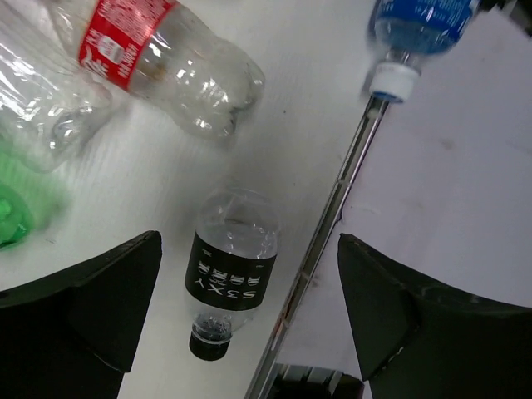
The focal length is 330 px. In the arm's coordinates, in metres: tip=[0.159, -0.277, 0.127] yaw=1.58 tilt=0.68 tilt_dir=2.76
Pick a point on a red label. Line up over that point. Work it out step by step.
Red label: pixel (126, 37)
Where the gripper would land: (211, 186)
Error right in the image ≈ -0.049 m
Error up in the image ≈ 0.094 m
Image right, in the arm's axes = (cos(yaw), sin(yaw)) = (cos(1.58), sin(1.58)) = (-0.009, 1.000)
Image up, in the arm's axes = (-sin(yaw), cos(yaw)) = (-1.000, -0.009)
Move = error right × image right + error up × image up = -0.049 × (-0.009, 1.000) + 0.094 × (-1.000, -0.009) = (-0.094, -0.050) m
Goal = tip + move = (0.159, -0.277) + (-0.094, -0.050) = (0.065, -0.327) m
Distance to move = √((-0.094)² + (-0.050)²) = 0.106 m
Already lined up (within 0.02 m)? 0.106 ≥ 0.02, so no
